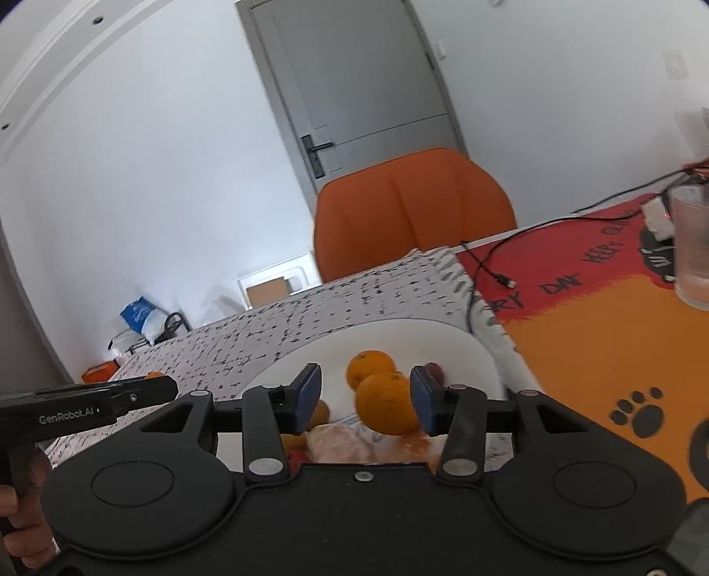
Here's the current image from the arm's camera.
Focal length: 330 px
Q1. I need to know if the spot at pixel (508, 144) is closer than 8 feet to the camera. Return JSON.
A1. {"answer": true}

Q2. Please identify which of the spot at pixel (170, 282) and the spot at pixel (264, 134) is nearest the camera. Return JSON.
A2. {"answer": "spot at pixel (264, 134)"}

Q3. I want to know how far the spot at pixel (99, 297) is from the camera. (Unit: feet) Return JSON.
A3. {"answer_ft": 5.9}

Q4. In the actual world, the spot at pixel (508, 144) is how far from the spot at pixel (170, 282)? (Unit: feet) Return JSON.
A4. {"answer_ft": 6.4}

Q5. Distance of the spot at pixel (99, 297) relative to the spot at pixel (480, 135)? (Unit: feet) Return JSON.
A5. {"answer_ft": 8.4}

Q6. Tell me how far into the scene the spot at pixel (198, 120) sits, measured from the camera. (Unit: feet) Return JSON.
A6. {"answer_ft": 4.8}

